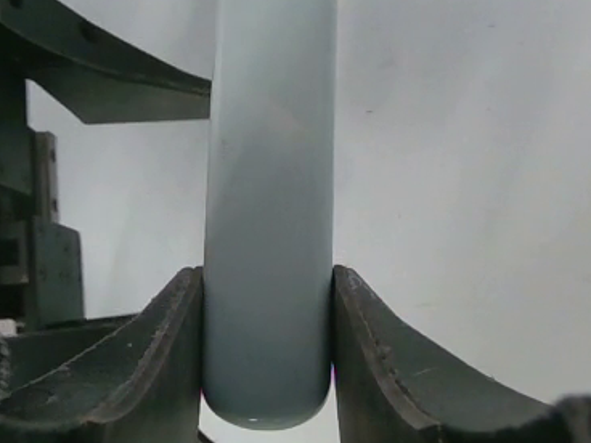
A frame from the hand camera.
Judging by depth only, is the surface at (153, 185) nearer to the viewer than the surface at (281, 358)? Nope
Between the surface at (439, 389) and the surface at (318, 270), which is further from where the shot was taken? The surface at (318, 270) is more distant.
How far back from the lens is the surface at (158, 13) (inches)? Looks like 16 inches.
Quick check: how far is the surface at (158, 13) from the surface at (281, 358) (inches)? Best guess: 13 inches.
